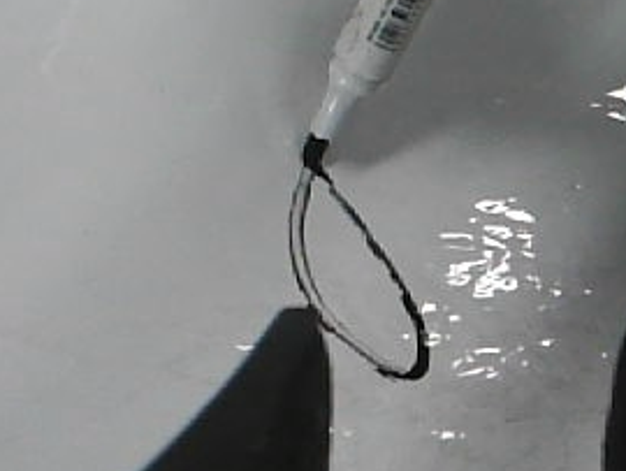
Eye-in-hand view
1. If you stretched a string from the surface at x=406, y=455 straight to the surface at x=457, y=249, how long would it be? Tell me briefly.
Around 5.1 cm.
2. Less than 57 cm between the lens and the surface at x=339, y=221? Return a boolean.
true
3. How far is the surface at x=235, y=96 from the surface at x=3, y=133? Tell me briefly.
Close to 5.2 cm.
4. From the camera, how far is the surface at x=406, y=455? Tell me briefly.
Maybe 25.5 cm.
5. Where along the depth axis is the surface at x=457, y=249, counting from the camera? Tell me briefly.
27.8 cm or so.
6. please estimate depth for the surface at x=235, y=96
Tell me briefly.
27.0 cm or so.
